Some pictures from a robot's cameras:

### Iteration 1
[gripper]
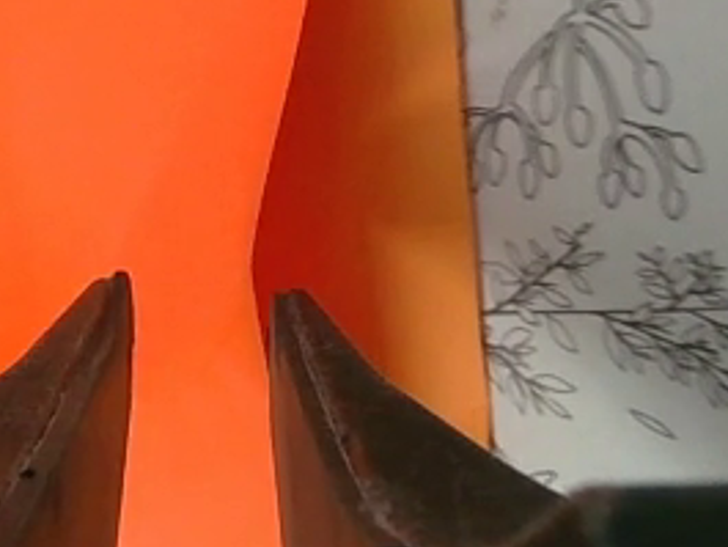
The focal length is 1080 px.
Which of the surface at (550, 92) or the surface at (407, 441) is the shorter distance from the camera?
the surface at (407, 441)

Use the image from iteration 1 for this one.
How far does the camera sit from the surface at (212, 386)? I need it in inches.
7.9 in

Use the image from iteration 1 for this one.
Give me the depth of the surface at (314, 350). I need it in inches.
4.6 in


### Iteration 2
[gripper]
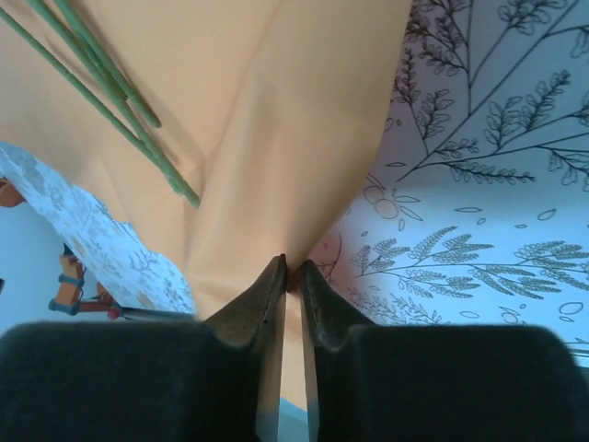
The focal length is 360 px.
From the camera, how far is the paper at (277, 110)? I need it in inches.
5.5 in

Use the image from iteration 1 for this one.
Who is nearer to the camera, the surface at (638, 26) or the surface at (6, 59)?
the surface at (638, 26)


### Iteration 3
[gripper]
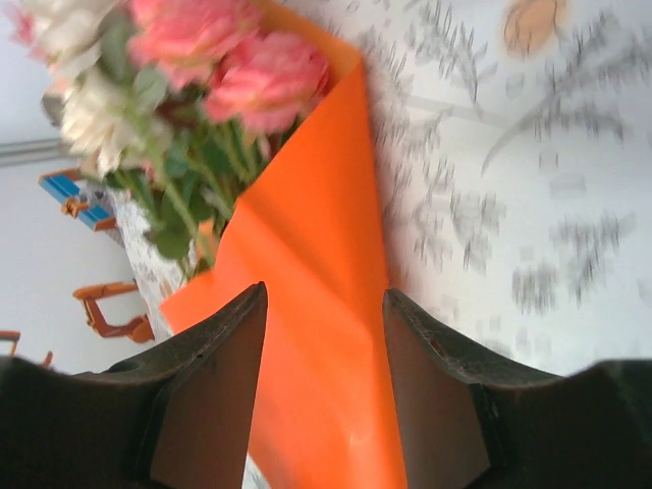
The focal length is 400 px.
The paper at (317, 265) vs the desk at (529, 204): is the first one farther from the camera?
yes

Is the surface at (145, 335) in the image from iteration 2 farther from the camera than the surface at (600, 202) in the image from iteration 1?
no

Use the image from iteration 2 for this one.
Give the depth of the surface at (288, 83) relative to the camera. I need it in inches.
5.2 in

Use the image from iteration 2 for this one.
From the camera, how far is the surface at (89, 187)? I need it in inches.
15.0 in

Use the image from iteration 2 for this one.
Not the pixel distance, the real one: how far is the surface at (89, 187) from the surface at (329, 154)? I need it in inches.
13.3 in

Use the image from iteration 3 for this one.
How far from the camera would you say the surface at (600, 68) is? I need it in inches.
4.9 in

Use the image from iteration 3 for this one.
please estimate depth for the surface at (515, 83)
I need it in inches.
5.7 in

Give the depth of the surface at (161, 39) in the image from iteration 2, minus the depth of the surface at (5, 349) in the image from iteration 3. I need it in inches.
-21.8 in

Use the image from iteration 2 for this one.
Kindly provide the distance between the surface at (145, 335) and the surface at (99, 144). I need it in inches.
11.9 in

